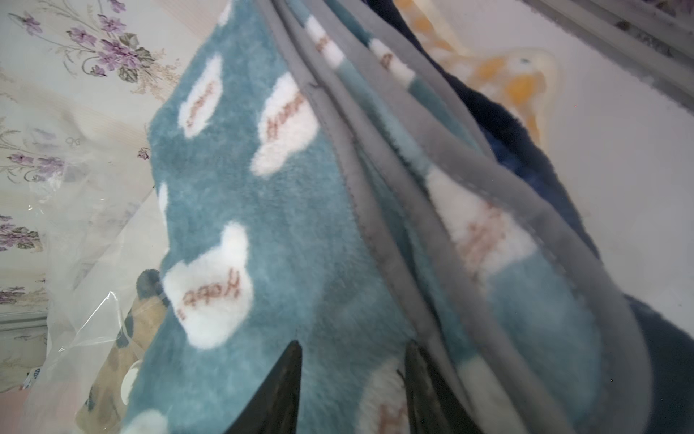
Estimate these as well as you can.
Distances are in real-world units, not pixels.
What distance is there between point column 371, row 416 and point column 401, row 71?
I'd say 13.5 centimetres.
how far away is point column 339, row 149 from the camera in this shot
Around 11.0 centimetres.
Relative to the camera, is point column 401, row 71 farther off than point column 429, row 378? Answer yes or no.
Yes
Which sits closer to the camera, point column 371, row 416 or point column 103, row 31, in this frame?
Point column 371, row 416 is nearer the lens.
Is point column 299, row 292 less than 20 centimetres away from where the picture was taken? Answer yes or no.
Yes
